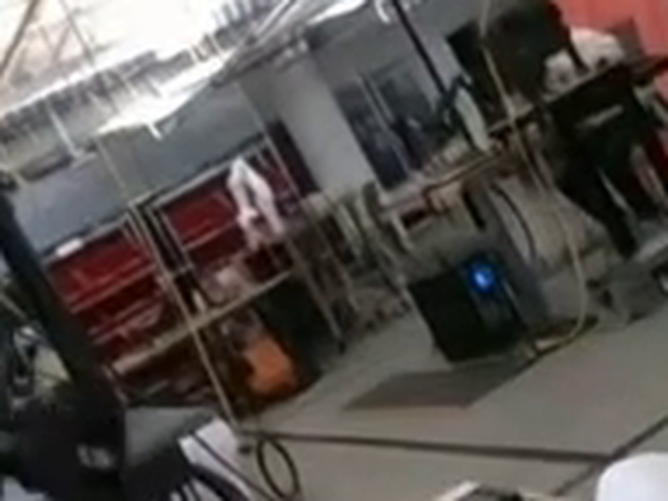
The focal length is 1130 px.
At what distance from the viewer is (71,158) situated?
549.5 centimetres

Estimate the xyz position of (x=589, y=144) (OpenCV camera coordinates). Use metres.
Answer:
(1.186, -0.484, 5.615)

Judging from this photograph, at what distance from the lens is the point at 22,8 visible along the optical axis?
526.0cm

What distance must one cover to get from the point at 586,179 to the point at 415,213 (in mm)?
836

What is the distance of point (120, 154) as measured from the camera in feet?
18.46

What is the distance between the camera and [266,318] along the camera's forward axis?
19.305 ft

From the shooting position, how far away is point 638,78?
5.47 meters

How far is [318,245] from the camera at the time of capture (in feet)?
19.45

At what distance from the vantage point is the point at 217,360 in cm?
580.3

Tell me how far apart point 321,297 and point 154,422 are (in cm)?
464.1

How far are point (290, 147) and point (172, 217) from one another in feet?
2.34

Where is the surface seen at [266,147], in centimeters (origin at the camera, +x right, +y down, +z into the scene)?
(-36.9, -51.5, 586.4)

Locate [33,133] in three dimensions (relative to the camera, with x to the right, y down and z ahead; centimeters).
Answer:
(-147.1, -56.3, 540.0)

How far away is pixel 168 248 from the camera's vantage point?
571.6cm

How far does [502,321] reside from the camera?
578.9 cm
